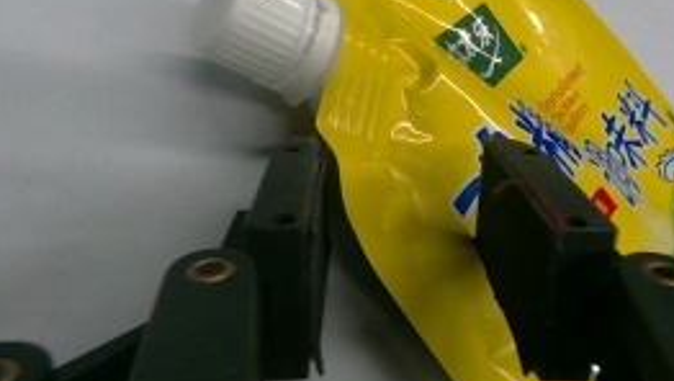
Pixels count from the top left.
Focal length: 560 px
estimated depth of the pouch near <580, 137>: 14 cm
